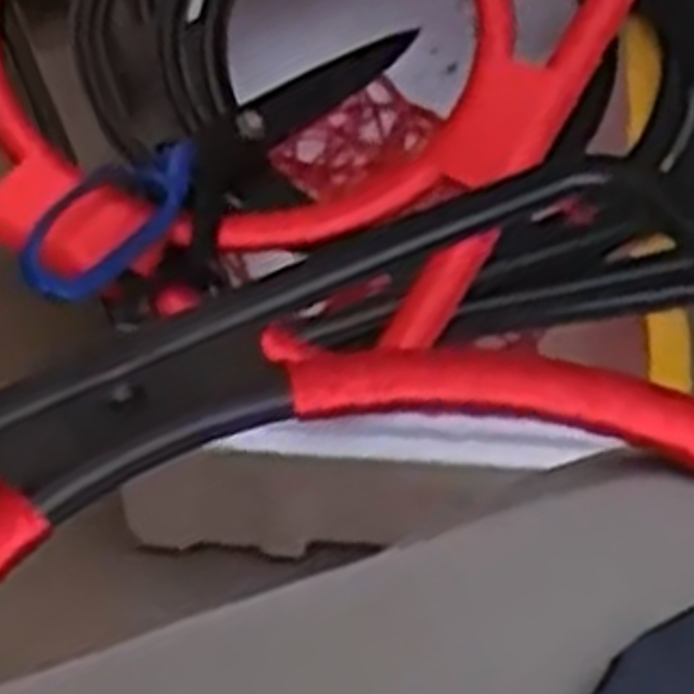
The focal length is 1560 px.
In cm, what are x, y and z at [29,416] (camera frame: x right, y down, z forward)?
(-8.1, 1.8, 39.1)

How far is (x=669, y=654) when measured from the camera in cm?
32.7

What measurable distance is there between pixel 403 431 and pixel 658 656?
1.234ft

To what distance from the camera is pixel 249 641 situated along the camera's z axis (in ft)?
1.182

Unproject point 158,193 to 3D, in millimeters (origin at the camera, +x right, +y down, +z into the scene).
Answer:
(-86, -70, 704)

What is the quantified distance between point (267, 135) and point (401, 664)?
0.441 metres

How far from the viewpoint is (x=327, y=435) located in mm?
702

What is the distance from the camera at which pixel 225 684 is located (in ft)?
1.157

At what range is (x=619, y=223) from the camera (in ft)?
2.424

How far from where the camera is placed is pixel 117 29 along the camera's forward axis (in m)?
0.797

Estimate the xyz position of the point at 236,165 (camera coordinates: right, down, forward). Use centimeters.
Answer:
(-5.2, -8.6, 73.0)

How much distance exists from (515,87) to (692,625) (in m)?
0.470

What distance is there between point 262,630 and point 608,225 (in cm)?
42.1

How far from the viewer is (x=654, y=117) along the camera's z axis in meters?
0.783

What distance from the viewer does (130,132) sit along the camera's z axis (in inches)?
31.27

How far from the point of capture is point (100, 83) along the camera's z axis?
0.782m
